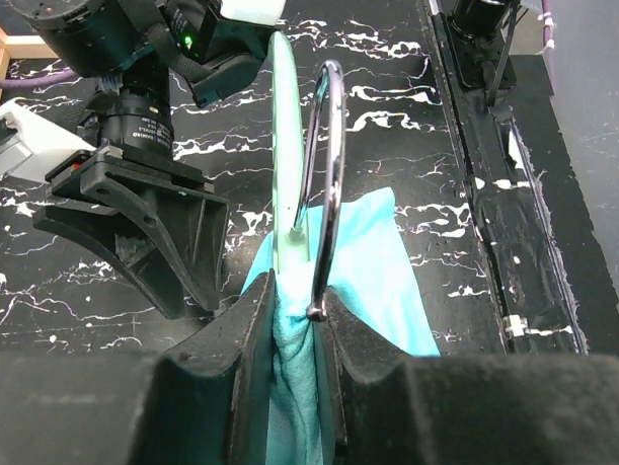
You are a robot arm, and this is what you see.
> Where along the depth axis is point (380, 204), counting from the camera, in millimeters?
435
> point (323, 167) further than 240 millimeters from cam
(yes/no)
Yes
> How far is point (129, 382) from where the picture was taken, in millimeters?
32
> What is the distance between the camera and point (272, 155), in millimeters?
457
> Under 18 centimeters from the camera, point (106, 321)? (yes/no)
No
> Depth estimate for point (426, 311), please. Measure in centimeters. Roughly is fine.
40
